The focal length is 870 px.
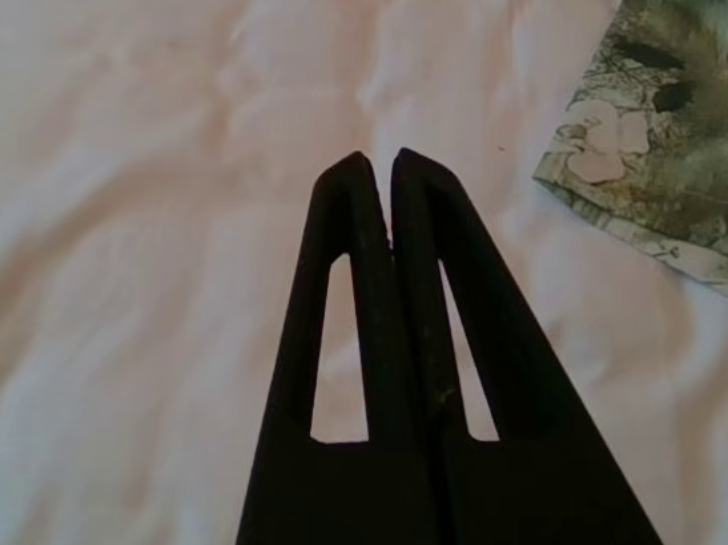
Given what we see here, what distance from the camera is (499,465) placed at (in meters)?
0.083

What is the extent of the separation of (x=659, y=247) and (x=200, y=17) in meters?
0.227

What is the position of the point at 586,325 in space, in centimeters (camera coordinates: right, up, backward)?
(8.4, -1.9, -33.3)

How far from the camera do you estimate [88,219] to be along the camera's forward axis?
1.092 feet

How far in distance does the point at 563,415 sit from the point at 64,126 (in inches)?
12.28

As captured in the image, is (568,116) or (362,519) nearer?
(362,519)

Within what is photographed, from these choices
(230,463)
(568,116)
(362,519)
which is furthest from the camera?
(568,116)

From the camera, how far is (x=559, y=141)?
14.35 inches

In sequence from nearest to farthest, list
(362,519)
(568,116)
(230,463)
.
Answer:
1. (362,519)
2. (230,463)
3. (568,116)

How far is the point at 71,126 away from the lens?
0.354 m

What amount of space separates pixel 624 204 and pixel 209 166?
0.560ft

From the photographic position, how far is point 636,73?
0.387m

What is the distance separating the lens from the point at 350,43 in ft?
1.311

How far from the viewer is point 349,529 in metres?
0.078

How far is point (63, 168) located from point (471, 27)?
0.203m

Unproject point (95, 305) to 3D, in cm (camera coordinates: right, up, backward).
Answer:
(-10.0, -1.2, -31.6)

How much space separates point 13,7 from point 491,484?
378mm

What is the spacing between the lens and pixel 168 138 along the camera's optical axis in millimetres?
358

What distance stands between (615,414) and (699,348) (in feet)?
0.145

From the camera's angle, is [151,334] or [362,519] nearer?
[362,519]

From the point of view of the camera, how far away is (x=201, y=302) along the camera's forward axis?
1.058 feet

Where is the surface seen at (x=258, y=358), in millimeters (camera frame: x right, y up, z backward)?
(-38, -31, -315)
